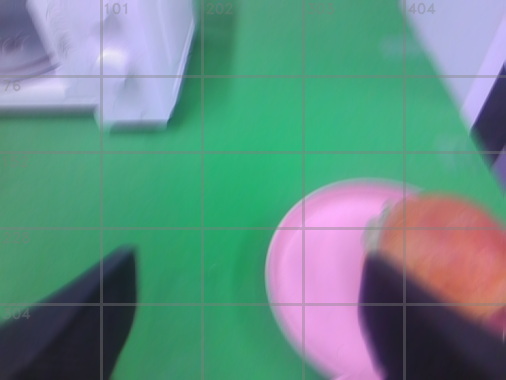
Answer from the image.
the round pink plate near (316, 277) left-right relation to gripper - Right
